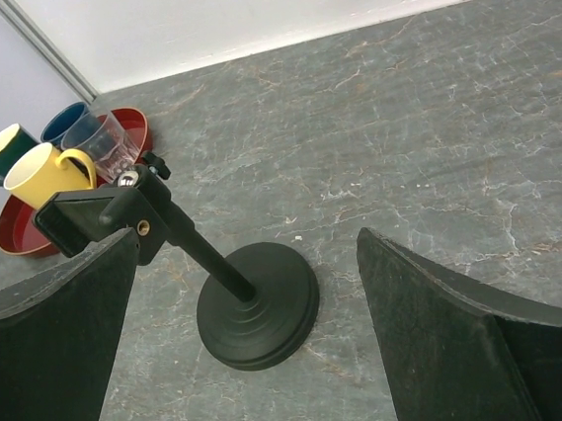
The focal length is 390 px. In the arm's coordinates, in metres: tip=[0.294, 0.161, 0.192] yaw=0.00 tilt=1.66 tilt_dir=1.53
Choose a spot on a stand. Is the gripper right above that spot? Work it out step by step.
Stand: at (259, 297)
Going straight down, the gripper lands at: (366, 385)
Error right in the picture ≈ -0.069 m
Error up in the picture ≈ 0.073 m
Picture right, in the arm's axes = (cos(yaw), sin(yaw)) = (cos(0.00), sin(0.00)) = (1.000, 0.000)
Picture up, in the arm's axes = (-sin(yaw), cos(yaw)) = (0.000, 1.000)
Move = error right · picture right + error up · picture up = -0.069 · (1.000, 0.000) + 0.073 · (0.000, 1.000) = (-0.069, 0.073) m
New position = tip + move = (0.294, 0.161) + (-0.069, 0.073) = (0.225, 0.234) m
Length of the move = √((-0.069)² + 0.073²) = 0.100 m
Lined up (within 0.02 m)? 0.100 ≥ 0.02, so no
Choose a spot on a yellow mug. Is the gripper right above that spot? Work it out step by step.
Yellow mug: at (43, 173)
Going straight down, the gripper lands at: (366, 385)
Error right in the picture ≈ -0.327 m
Error up in the picture ≈ 0.269 m
Picture right, in the arm's axes = (cos(yaw), sin(yaw)) = (cos(0.00), sin(0.00)) = (1.000, 0.000)
Picture up, in the arm's axes = (-sin(yaw), cos(yaw)) = (0.000, 1.000)
Move = error right · picture right + error up · picture up = -0.327 · (1.000, 0.000) + 0.269 · (0.000, 1.000) = (-0.327, 0.269) m
New position = tip + move = (0.294, 0.161) + (-0.327, 0.269) = (-0.033, 0.430) m
Length of the move = √((-0.327)² + 0.269²) = 0.423 m
Lined up (within 0.02 m)? 0.423 ≥ 0.02, so no
